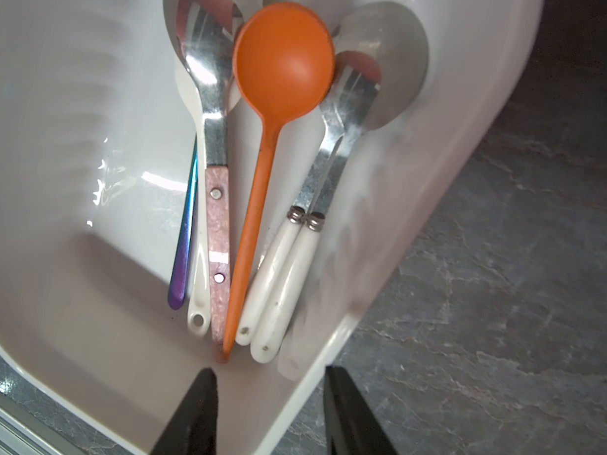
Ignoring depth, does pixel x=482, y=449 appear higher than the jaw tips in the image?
No.
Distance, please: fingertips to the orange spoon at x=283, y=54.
Estimated at 11.3 cm.
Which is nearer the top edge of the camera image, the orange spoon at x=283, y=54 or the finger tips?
The orange spoon at x=283, y=54 is closer to the top edge than the finger tips.
